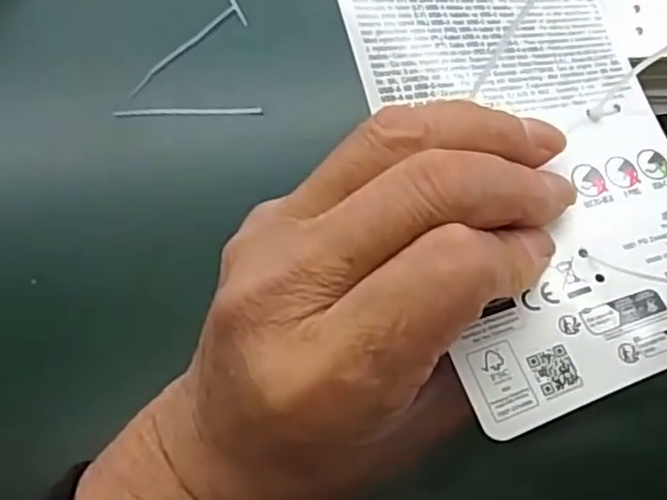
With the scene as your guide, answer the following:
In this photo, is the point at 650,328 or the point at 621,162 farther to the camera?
the point at 621,162

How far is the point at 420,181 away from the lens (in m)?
0.162

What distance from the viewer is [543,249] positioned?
187 millimetres

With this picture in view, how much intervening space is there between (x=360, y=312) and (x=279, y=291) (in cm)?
2.0

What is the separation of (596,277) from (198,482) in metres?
0.127

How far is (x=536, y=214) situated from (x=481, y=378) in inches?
1.79

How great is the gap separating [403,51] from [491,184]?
54 mm

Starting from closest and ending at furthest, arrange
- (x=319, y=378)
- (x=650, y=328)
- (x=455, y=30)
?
(x=319, y=378)
(x=650, y=328)
(x=455, y=30)

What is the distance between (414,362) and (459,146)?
56 mm

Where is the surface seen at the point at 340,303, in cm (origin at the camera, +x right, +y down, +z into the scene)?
(0.2, 1.2, 16.2)

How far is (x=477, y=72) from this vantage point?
0.679 feet

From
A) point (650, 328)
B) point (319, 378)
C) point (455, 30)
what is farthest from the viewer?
point (455, 30)

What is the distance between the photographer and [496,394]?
174mm

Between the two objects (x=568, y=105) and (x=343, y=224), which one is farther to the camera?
(x=568, y=105)

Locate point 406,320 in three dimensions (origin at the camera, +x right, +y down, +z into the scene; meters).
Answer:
(0.017, 0.015, 0.156)

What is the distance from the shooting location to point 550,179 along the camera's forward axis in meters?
0.188

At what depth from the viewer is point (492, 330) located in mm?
183

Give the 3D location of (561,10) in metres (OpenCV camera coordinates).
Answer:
(0.075, -0.080, 0.225)

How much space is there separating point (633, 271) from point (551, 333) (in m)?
0.035

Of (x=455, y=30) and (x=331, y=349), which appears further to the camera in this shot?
(x=455, y=30)

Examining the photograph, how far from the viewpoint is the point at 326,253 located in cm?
16.5

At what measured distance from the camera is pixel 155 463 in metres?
0.225

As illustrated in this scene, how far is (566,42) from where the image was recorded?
8.74 inches
